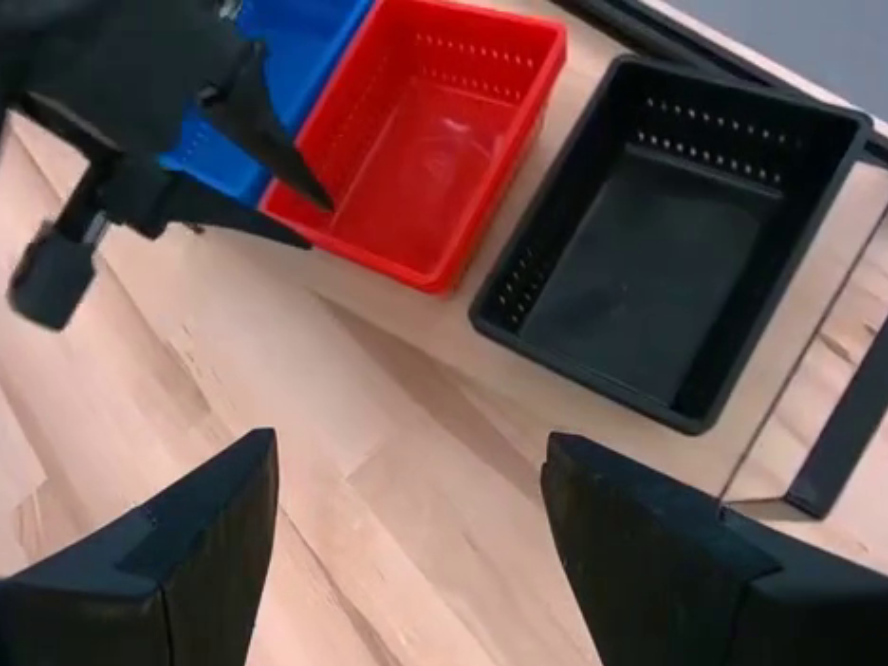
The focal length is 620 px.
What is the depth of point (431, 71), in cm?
40.1
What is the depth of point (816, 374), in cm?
33.5
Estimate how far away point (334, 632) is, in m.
0.388
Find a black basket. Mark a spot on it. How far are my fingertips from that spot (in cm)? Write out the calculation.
Where the fingertips would meet: pixel (421, 451), depth ≈ 10.9 cm
Black basket: pixel (668, 226), depth ≈ 32.9 cm
Ahead = object depth - fingertip depth = 32.9 - 10.9 = 22.0 cm
Right of the fingertips ≈ 15.4 cm
Down from the fingertips ≈ -8.2 cm
Straight-line distance = sqrt(ahead^2 + right^2 + down^2) = sqrt(22.0^2 + 15.4^2 + (-8.2)^2) = 28.1 cm
